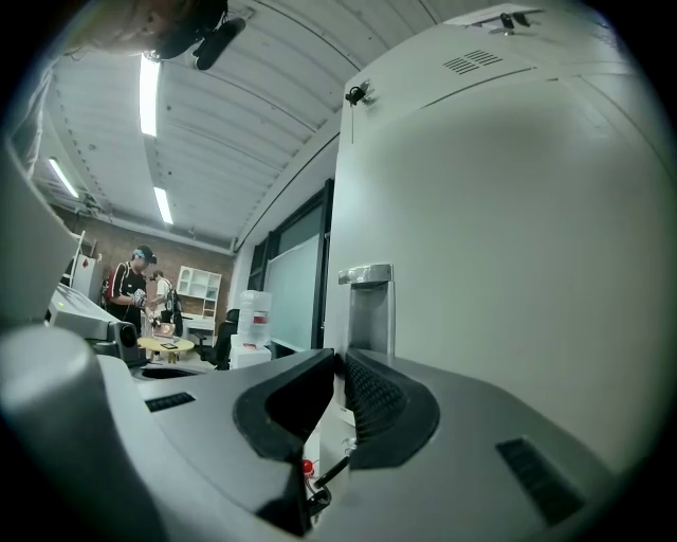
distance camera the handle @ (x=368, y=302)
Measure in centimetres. 11.7
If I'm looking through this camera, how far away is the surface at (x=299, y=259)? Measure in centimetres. 185.1
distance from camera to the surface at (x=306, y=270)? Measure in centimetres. 170.5
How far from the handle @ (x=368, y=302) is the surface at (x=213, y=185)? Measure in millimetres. 2964
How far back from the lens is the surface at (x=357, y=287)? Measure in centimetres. 12.1
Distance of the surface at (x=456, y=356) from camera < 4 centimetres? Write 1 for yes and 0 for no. 0
